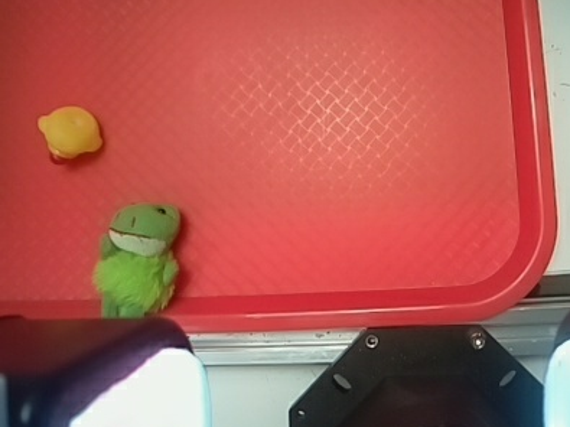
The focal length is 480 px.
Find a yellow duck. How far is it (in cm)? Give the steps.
Pixel: (71, 133)
Endpoints: (45, 140), (99, 123)
Apparent span = sqrt((99 - 45)^2 + (140 - 123)^2) = 57 px
Physical span: about 3.5 cm
Distance from the camera = focal length * physical span / apparent span = 480 * 3.5 / 57 = 29.5 cm
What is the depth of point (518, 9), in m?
0.315
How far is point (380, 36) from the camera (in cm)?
32.8
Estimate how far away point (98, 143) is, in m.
0.315
